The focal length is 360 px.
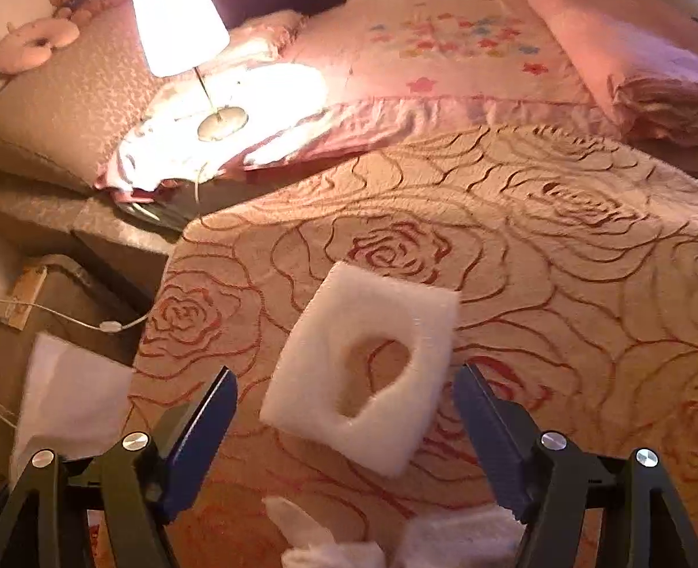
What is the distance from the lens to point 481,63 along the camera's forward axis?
0.578 m

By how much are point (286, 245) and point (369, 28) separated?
34.96 inches

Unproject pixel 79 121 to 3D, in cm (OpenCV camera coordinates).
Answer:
(-68.0, -40.8, 63.3)

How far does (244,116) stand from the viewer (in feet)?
2.190

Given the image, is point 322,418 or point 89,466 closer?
point 89,466

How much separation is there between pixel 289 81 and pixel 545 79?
0.539 meters

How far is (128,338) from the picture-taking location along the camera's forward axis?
869 mm

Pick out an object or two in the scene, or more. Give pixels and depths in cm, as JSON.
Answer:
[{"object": "white foam block", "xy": [365, 363], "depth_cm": 17.9}]

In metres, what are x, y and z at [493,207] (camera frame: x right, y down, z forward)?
(0.094, -0.050, 0.215)

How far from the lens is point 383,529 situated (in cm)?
13.4

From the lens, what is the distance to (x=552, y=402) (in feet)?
0.480

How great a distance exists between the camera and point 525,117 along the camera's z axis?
18.58 inches

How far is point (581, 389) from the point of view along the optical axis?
0.475 ft

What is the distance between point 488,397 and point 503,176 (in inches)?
7.79

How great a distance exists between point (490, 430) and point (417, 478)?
0.260 ft

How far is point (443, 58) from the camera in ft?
2.012

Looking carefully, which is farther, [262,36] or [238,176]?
[262,36]

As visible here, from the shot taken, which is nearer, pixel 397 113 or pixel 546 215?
pixel 546 215
